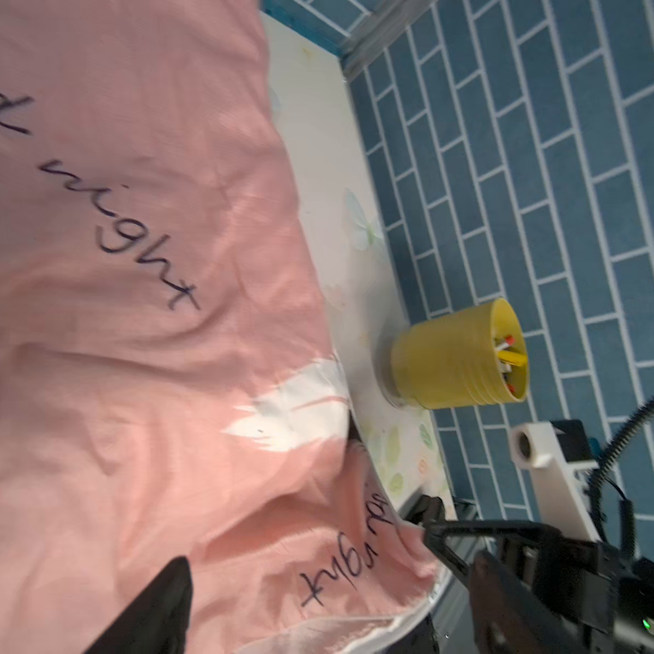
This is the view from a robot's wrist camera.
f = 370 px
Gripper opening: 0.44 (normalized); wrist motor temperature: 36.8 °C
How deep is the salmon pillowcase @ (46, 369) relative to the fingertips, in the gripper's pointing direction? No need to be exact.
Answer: approximately 6 cm
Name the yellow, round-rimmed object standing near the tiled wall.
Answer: It is a yellow cup holding some small items.
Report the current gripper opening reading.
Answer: The gripper opening is 0.44 (normalized).
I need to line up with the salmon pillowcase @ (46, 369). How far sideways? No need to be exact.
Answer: left by 12 cm
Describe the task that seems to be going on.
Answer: A robot seems to be handling or folding a piece of fabric on a table.
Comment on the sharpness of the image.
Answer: The image is somewhat soft and slightly blurry, though the main objects are still recognizable.
